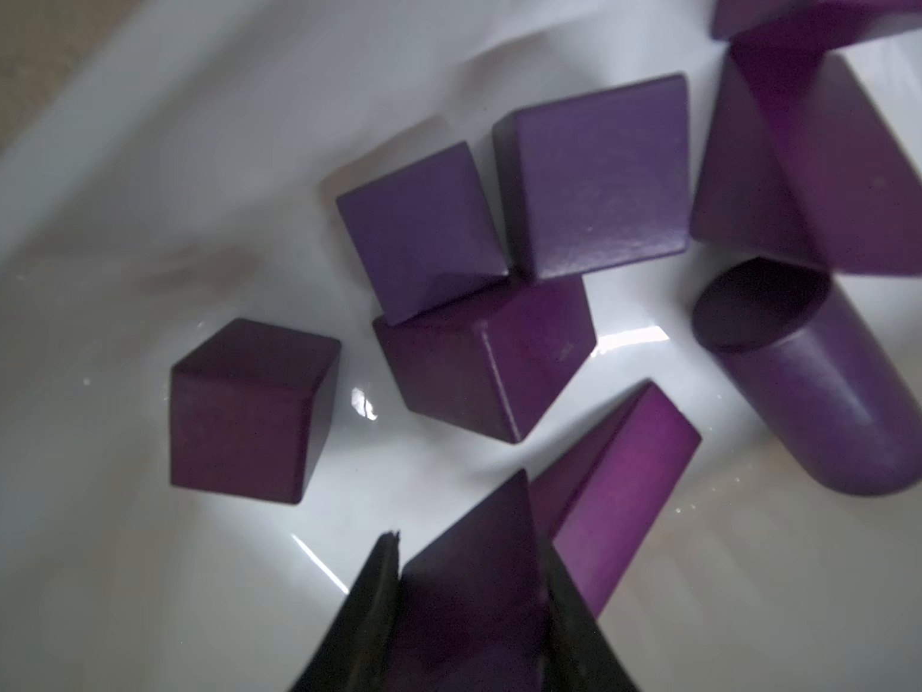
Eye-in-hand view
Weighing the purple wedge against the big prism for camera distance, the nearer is the big prism.
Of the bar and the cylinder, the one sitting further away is the cylinder.
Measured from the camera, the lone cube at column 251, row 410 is 83 millimetres away.
